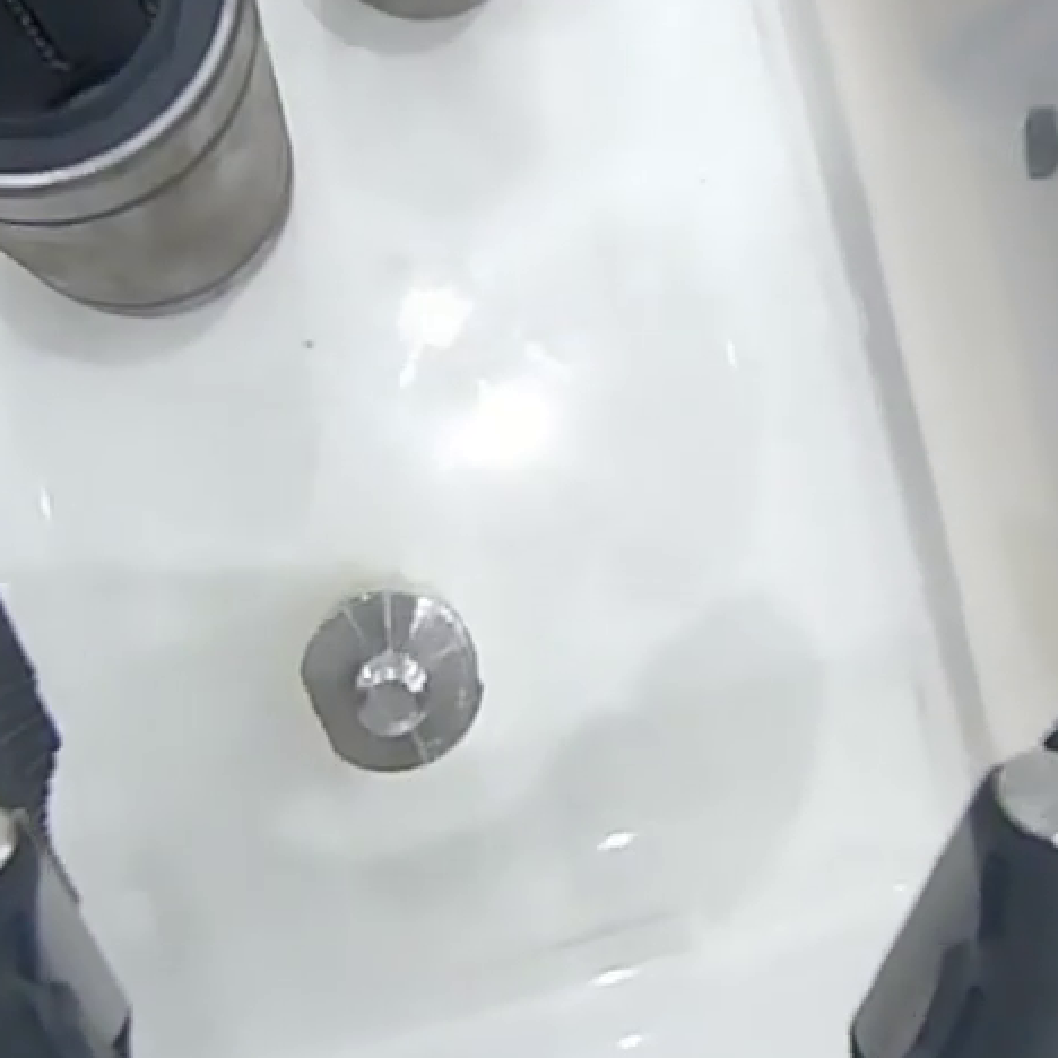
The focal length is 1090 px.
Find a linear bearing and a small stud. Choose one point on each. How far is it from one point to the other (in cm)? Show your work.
Linear bearing: at (32, 35), depth ≈ 15.9 cm
Small stud: at (392, 681), depth ≈ 14.3 cm
Difference across the image ≈ 10.9 cm
Depth difference = 15.9 − 14.3 = 1.6 cm
Total distance = √(difference across the image² + depth difference²) = √(10.9² + 1.6²) = 11.0 cm
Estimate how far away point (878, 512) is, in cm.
20.4
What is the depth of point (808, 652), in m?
0.20
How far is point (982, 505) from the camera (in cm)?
19.5
